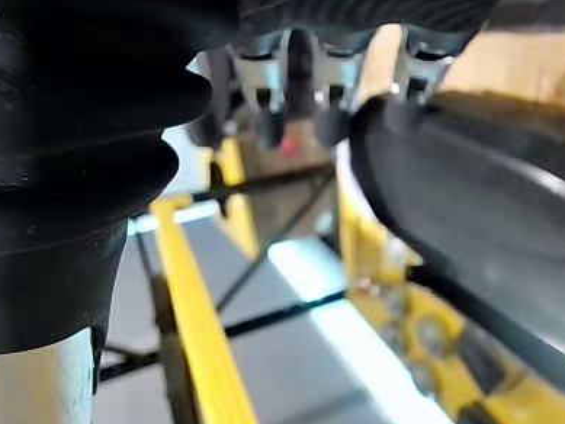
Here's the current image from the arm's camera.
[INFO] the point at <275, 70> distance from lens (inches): 6.2
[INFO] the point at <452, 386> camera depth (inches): 33.9
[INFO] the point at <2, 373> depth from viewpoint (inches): 2.7
